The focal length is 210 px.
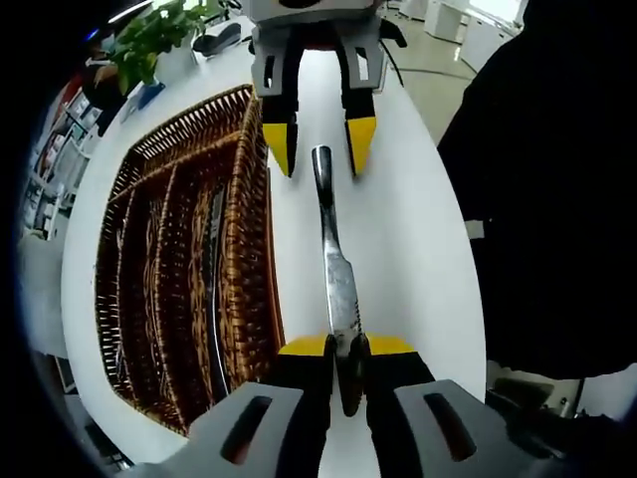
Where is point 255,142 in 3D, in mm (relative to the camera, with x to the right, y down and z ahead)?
(-78, -95, 168)

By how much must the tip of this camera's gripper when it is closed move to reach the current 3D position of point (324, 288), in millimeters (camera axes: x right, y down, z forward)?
(-8, -16, 38)

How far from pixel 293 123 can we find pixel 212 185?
4.39 inches

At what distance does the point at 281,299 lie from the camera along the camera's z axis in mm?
162

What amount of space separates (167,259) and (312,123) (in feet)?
0.672

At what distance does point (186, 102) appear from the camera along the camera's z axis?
26.5cm

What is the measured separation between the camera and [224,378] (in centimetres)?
13.6

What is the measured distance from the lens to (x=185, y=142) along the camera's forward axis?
21.4 centimetres

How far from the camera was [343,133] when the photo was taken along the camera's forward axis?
0.203m

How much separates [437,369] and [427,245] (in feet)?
0.353

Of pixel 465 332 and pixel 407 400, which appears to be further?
pixel 465 332

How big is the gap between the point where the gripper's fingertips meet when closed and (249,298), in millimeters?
59

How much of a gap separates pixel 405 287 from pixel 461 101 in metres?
1.816

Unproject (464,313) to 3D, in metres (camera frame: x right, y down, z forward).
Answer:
(0.107, 0.058, 0.149)

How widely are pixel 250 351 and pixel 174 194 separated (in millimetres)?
159

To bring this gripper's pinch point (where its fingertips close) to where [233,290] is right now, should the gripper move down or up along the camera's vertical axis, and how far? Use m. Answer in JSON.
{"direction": "up", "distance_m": 0.023}

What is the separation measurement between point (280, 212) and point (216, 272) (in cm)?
8.0

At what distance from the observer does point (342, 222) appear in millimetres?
176

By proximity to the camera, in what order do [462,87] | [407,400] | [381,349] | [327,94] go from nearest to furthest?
[407,400] < [381,349] < [327,94] < [462,87]

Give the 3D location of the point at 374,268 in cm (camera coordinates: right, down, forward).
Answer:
(2.9, 1.8, 16.4)

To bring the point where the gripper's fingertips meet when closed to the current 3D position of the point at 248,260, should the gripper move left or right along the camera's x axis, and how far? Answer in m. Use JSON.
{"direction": "left", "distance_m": 0.060}

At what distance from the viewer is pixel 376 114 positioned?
0.210 metres

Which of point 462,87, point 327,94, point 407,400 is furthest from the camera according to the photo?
point 462,87

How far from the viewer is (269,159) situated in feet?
0.650

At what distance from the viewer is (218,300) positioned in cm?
15.7

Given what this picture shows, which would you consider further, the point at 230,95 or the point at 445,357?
the point at 230,95

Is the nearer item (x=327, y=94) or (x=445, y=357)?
(x=445, y=357)
